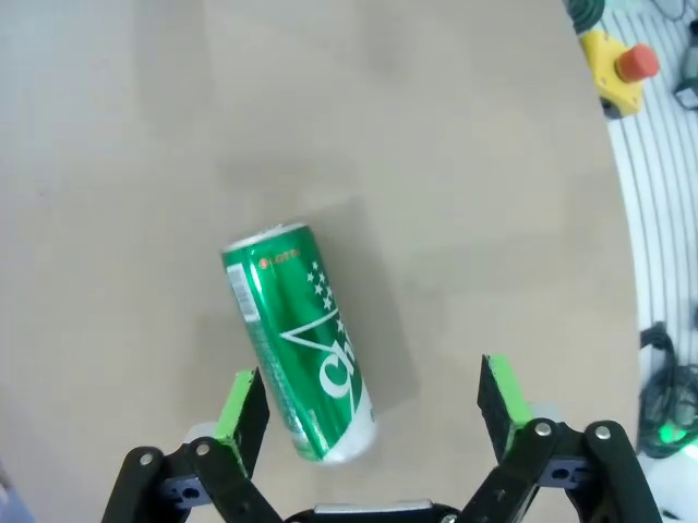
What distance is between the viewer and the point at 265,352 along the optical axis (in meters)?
0.192

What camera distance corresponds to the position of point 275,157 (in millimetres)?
227

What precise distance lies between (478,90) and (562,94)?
6.9 cm

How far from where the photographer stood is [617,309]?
25.7cm

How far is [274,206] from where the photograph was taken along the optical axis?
23.0 cm

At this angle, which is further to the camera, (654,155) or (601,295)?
(654,155)

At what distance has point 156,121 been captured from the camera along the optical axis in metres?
0.219

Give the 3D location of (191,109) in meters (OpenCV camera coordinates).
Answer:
(-0.100, -0.099, 0.220)

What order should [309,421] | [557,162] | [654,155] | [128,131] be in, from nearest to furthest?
[309,421] → [128,131] → [557,162] → [654,155]

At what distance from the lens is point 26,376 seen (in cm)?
22.6

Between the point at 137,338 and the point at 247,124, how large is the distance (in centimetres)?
15.4

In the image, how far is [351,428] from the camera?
19.7 cm

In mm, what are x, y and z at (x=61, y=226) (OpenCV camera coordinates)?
(-200, -29, 220)

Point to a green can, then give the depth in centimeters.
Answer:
[300,349], 18.8 centimeters

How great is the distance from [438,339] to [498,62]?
191mm

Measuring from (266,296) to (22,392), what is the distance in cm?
24.6

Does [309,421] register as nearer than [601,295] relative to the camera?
Yes

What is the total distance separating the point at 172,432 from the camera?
239 millimetres
